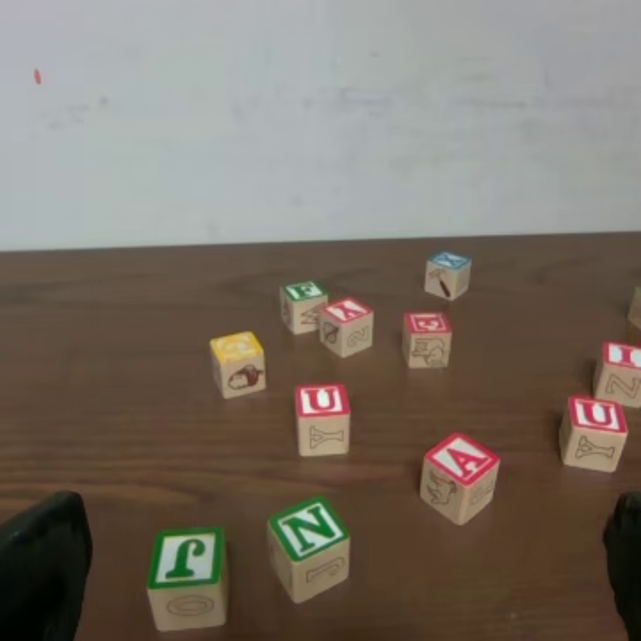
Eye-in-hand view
If something moved straight from the lens to each object at the same pace, which trip, to the yellow-faced cube at (235, 349) or the green-edged block at (310, 531), would be quicker?
The green-edged block.
Would the green-edged block at (310, 531) need a longer hook than the yellow-faced cube at (235, 349) to pull it in to the camera?
No.
